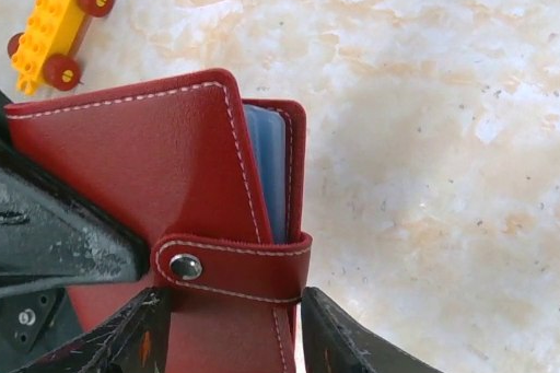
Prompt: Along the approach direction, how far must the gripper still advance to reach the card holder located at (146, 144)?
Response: approx. 1.6 cm

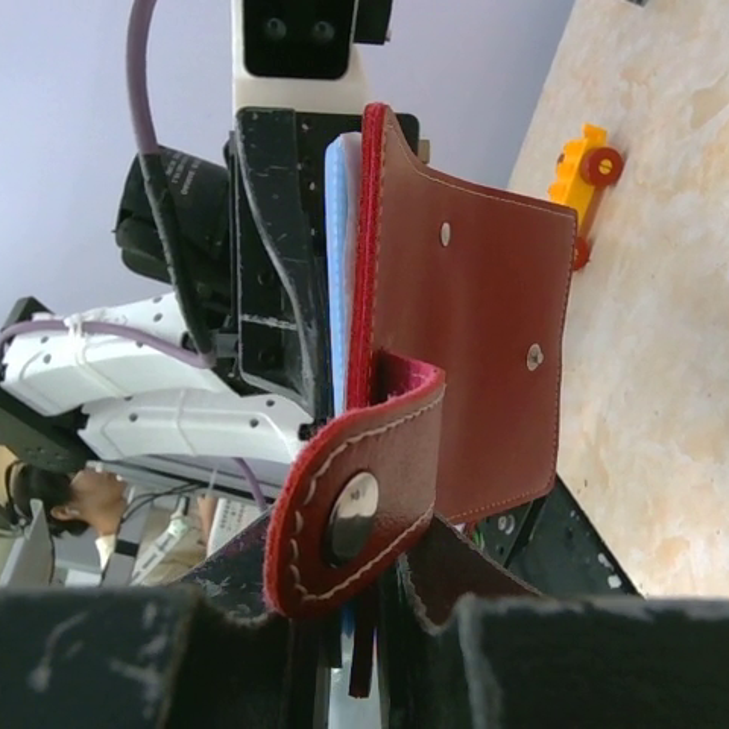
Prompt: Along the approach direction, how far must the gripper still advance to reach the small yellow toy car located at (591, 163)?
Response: approx. 33.0 cm

